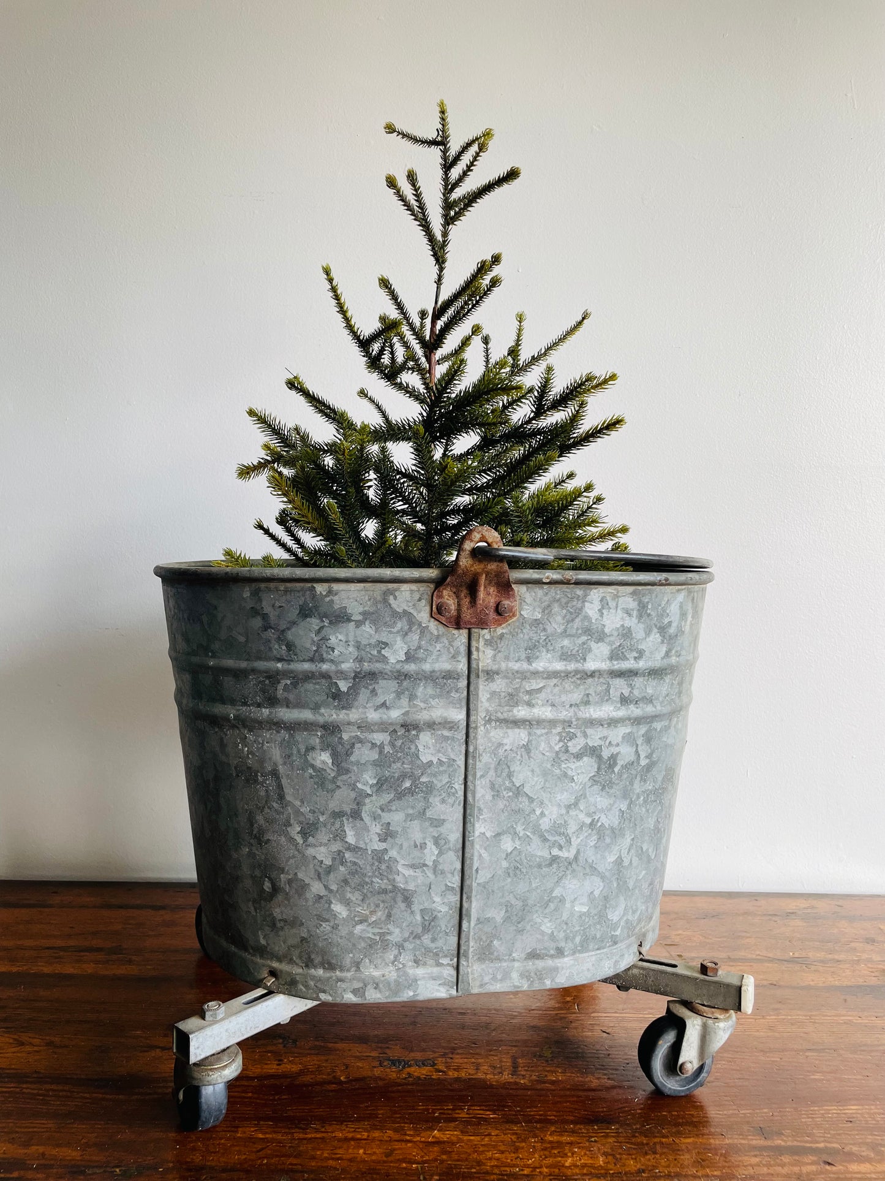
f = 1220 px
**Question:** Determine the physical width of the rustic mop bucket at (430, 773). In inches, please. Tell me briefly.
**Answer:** 13.0 inches, roughly.

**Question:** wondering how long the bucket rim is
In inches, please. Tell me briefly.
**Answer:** 14.2 inches.

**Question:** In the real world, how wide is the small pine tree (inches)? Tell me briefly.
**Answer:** Somewhere near 10.4 inches.

